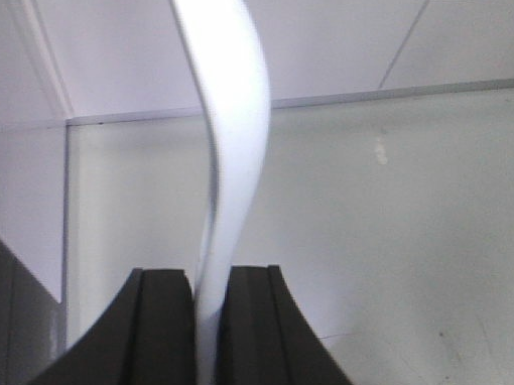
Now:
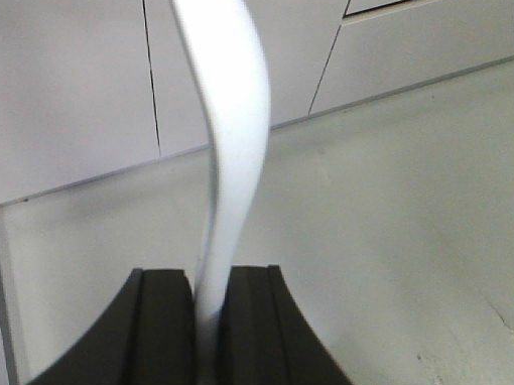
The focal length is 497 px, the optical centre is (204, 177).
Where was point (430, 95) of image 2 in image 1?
[507, 98]
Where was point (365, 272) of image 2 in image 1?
[405, 248]
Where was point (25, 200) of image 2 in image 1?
[101, 122]
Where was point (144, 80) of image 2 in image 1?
hidden
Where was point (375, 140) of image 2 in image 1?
[441, 130]
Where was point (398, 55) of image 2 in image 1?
[480, 45]
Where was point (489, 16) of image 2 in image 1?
out of view
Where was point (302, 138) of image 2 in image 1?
[368, 116]
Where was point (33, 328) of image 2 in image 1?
[89, 232]
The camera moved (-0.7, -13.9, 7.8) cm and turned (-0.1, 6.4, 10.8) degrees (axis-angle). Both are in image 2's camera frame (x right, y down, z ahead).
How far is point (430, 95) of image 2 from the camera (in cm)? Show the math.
In image 1: (507, 98)
Lens distortion: small
With the camera's turn undone = (507, 98) rotated by (0.1, -6.4, -10.8) degrees = (417, 54)
Shift in y = 54 - 95 = -41 px
Pixels from centre = 54 - 177 = -123 px
Depth = (focal length * move down - pixels from centre * move ahead) / shift = (497 * (-13.9) - (-123) * 7.8) / (-41) = (-6908.3 - (-959.4)) / (-41) = -5948.9 / (-41) = 145.1 cm
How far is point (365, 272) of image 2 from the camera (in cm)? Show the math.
In image 1: (405, 248)
Lens distortion: small
With the camera's turn undone = (405, 248) rotated by (0.1, -6.4, -10.8) degrees = (352, 212)
Shift in y = 212 - 272 = -60 px
Pixels from centre = 212 - 177 = 35 px
Depth = (focal length * move down - pixels from centre * move ahead) / shift = (497 * (-13.9) - 35 * 7.8) / (-60) = (-6908.3 - 273) / (-60) = -7181.3 / (-60) = 119.7 cm
